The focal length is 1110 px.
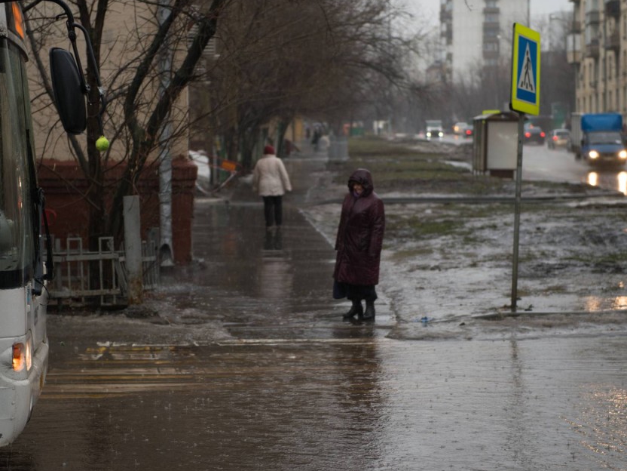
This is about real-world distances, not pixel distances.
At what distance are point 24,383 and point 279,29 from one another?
8452 millimetres

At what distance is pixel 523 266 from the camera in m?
15.5

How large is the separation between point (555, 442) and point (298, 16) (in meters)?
16.2

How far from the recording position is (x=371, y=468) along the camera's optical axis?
5.90 m

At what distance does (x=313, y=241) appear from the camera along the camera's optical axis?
1941 centimetres

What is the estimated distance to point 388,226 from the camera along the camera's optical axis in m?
22.3

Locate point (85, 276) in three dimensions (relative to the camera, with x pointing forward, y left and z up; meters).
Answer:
(12.74, 2.63, -0.47)

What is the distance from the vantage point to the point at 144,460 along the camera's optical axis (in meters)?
6.04

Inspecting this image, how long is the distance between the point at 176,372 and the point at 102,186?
13.2 ft

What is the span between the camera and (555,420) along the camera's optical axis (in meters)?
6.98

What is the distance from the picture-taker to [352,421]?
22.9 ft

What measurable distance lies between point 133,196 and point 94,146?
66 cm

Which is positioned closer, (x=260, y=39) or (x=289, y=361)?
(x=289, y=361)

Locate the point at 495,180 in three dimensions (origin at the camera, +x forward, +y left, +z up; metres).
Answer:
(38.61, -6.34, 1.93)

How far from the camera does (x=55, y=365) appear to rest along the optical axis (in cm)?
894

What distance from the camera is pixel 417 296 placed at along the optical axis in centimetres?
1306

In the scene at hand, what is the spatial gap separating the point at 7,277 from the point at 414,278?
10003mm

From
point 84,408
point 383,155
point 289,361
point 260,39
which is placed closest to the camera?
point 84,408

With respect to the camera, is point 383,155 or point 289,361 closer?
point 289,361

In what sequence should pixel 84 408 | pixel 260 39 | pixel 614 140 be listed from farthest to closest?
pixel 614 140 > pixel 260 39 > pixel 84 408

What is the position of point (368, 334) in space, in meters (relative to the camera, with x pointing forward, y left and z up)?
(10.61, -0.52, -0.95)

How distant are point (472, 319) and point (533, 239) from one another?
787 cm

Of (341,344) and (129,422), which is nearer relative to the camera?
(129,422)
